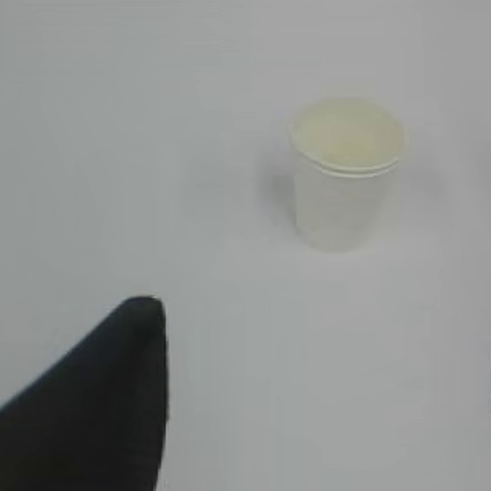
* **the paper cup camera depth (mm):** 514
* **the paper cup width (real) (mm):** 62
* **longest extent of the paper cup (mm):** 99
